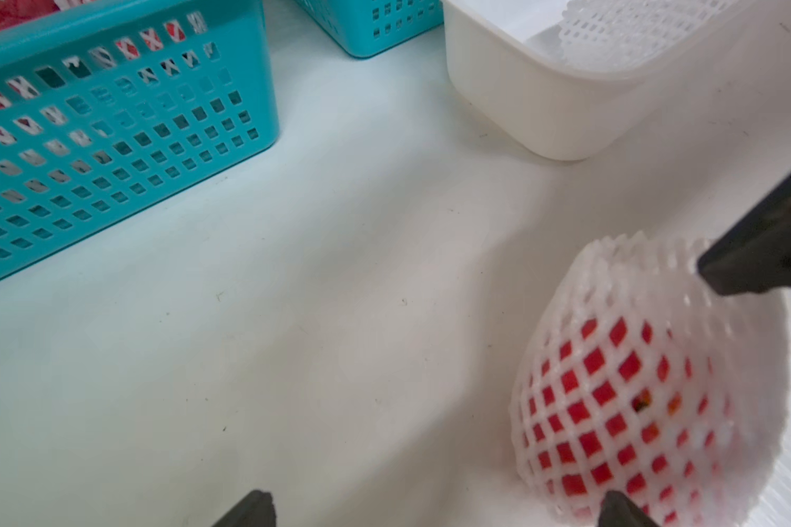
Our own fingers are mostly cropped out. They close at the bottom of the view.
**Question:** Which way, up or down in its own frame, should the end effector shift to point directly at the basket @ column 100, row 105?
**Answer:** up

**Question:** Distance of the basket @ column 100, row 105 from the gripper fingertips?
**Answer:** 22.0 centimeters

